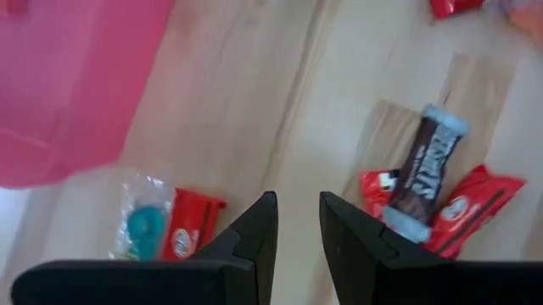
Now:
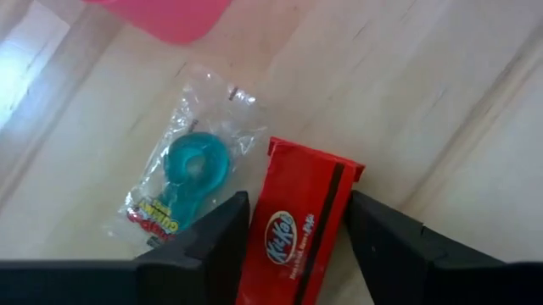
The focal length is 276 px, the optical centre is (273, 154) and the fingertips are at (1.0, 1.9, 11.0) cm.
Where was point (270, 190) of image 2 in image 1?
[175, 217]
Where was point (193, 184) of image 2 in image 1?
[146, 237]
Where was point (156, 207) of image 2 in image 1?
[129, 256]
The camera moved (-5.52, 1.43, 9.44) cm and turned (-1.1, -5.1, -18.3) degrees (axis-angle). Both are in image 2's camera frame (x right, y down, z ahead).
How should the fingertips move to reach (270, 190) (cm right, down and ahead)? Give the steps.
Same point in image 1: (175, 217)
Lens distortion: small
Corrected for the turn = (175, 217) rotated by (1.1, 5.1, 18.3) degrees = (188, 181)
Parallax in x = 188 - 270 = -82 px
Pixels from centre = 188 - 273 = -85 px
Depth = (focal length × move right - pixels from centre × move ahead) / parallax = (276 × (-5.52) - (-85) × 9.44) / (-82) = (-1523.52 - (-802.4)) / (-82) = -721.12 / (-82) = 8.8 cm
Right of the camera = (x - centre x) × depth / focal length = (270 - 273) × 8.8 / 276 = -0.1 cm
Down from the camera = (y - centre y) × depth / focal length = (190 - 154) × 8.8 / 276 = 1.1 cm
Offset = (right, down, depth) - fingertips = (-0.1, 1.1, 8.8) - (1.0, 1.9, 11.0) = (-1.1, -0.8, -2.2) cm
Between the fingers? maybe
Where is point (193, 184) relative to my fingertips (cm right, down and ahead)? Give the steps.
Same point in image 1: (146, 237)
Lens distortion: small
Corrected for the turn = (146, 237) rotated by (1.1, 5.1, 18.3) degrees = (157, 190)
Parallax in x = 157 - 193 = -36 px
Pixels from centre = 157 - 273 = -116 px
Depth = (focal length × move right - pixels from centre × move ahead) / parallax = (276 × (-5.52) - (-116) × 9.44) / (-36) = (-1523.52 - (-1095.04)) / (-36) = -428.48 / (-36) = 11.9 cm
Right of the camera = (x - centre x) × depth / focal length = (193 - 273) × 11.9 / 276 = -3.4 cm
Down from the camera = (y - centre y) × depth / focal length = (184 - 154) × 11.9 / 276 = 1.3 cm
Offset = (right, down, depth) - fingertips = (-3.4, 1.3, 11.9) - (1.0, 1.9, 11.0) = (-4.4, -0.6, 0.9) cm
Between the fingers? maybe
